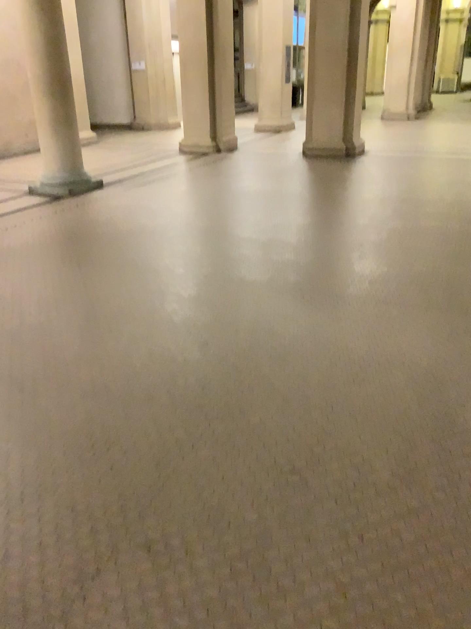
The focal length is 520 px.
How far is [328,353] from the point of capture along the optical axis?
2.94 meters

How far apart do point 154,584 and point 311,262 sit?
3.21m

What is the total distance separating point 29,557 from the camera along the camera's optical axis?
1731 mm

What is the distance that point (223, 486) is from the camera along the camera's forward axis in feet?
6.59

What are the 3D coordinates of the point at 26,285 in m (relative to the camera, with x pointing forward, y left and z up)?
(4.12, 1.64, 0.18)

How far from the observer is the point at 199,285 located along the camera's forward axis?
13.2ft

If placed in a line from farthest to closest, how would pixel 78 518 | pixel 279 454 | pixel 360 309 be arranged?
pixel 360 309 > pixel 279 454 > pixel 78 518

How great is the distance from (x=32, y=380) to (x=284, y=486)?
4.95 ft

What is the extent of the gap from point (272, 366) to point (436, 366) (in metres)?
0.88

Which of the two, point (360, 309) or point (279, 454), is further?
point (360, 309)

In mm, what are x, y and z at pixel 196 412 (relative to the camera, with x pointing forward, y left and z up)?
(2451, 180, -494)

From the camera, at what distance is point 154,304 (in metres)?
3.69

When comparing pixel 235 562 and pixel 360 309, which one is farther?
pixel 360 309

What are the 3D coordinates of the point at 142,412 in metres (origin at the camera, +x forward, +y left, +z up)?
(2.46, 0.44, -0.50)

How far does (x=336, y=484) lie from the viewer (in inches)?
78.9

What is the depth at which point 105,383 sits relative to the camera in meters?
2.71

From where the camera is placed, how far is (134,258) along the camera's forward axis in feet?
15.3

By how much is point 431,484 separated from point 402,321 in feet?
4.90

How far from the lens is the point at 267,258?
15.0 feet

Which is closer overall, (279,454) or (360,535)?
(360,535)

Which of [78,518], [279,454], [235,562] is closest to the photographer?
[235,562]

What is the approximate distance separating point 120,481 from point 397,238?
149 inches

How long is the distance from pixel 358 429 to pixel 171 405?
2.88 ft
